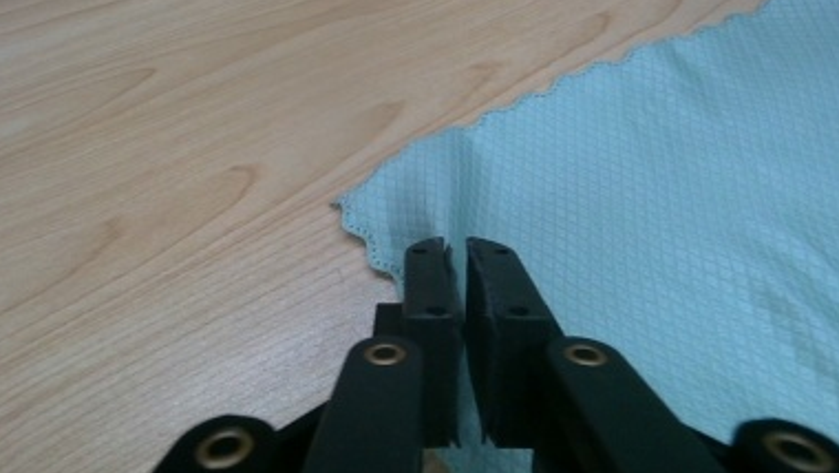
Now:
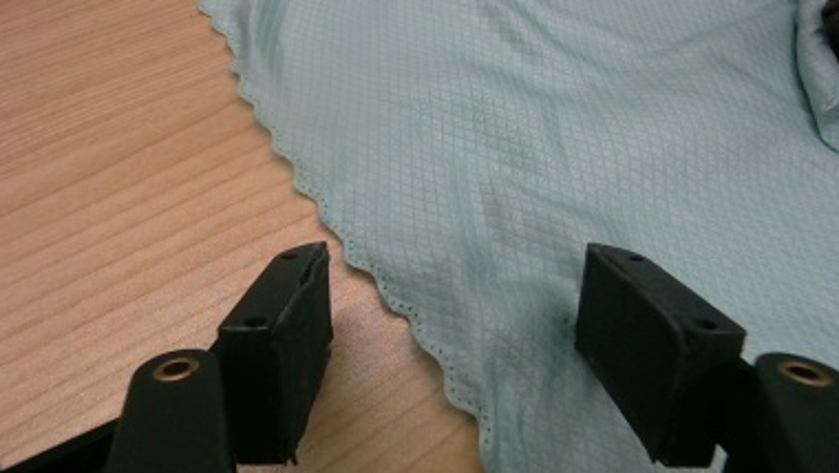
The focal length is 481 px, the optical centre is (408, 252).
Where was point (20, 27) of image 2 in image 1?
[130, 289]
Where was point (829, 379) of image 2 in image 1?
on the gripper
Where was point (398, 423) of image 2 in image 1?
out of view
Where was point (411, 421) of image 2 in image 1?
out of view
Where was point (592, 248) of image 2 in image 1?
on the gripper
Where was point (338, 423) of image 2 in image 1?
out of view
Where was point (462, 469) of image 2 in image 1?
out of view
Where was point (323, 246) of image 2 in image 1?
on the gripper
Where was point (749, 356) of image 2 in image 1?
on the gripper
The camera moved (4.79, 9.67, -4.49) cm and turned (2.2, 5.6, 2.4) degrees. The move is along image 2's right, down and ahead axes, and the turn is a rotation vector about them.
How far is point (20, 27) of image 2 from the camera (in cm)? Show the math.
Same point in image 1: (130, 289)
Lens distortion: small
Without the rotation = (130, 289) rotated by (-2.2, -5.6, -2.4) degrees = (64, 324)
Shift in y = 324 - 27 = 297 px
Pixels from centre = 324 - 252 = 72 px
Depth = (focal length * move down - pixels from centre * move ahead) / shift = (481 * 9.67 - 72 * (-4.49)) / 297 = (4651.27 - (-323.28)) / 297 = 4974.55 / 297 = 16.7 cm
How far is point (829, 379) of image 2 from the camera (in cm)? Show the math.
Same point in image 1: it moves with the camera, so can't triangulate
Depth by eye ≈ 6.0 cm
